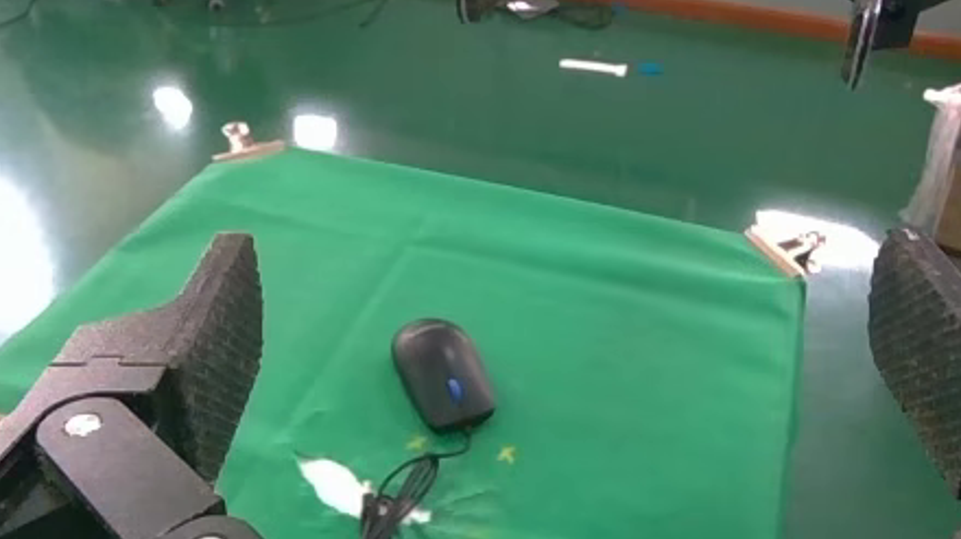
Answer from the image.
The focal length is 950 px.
[INFO] the black mouse near (433, 350) - width: 0.057 m
[INFO] real length of the black mouse near (433, 350): 0.085 m
[INFO] distance from camera to the black mouse near (433, 350): 0.678 m
